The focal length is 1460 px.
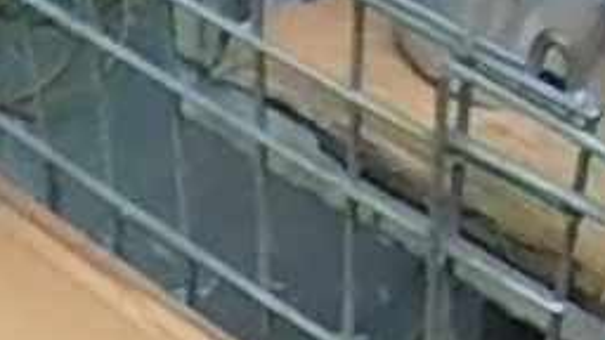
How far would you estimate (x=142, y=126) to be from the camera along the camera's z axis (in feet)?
2.253

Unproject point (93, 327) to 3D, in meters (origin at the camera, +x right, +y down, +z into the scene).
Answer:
(-0.098, 0.074, 0.709)

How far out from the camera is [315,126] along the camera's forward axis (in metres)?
0.602

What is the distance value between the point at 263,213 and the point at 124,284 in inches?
4.22

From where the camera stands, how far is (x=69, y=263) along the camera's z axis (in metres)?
0.737

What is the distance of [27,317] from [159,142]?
109 millimetres

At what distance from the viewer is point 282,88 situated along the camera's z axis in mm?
597

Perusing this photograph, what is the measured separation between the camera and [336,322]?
2.130ft

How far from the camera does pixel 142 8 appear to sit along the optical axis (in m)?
0.639

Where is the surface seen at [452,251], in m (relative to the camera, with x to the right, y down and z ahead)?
(0.058, 0.032, 0.565)

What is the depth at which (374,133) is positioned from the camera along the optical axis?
1.885ft

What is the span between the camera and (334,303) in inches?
25.53

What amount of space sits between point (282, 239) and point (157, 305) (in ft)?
0.312

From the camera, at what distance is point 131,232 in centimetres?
74.3

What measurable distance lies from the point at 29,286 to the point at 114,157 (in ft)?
0.249

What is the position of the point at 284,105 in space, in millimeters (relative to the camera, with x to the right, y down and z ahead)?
(-7, -27, 603)

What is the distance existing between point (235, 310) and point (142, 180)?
76 mm
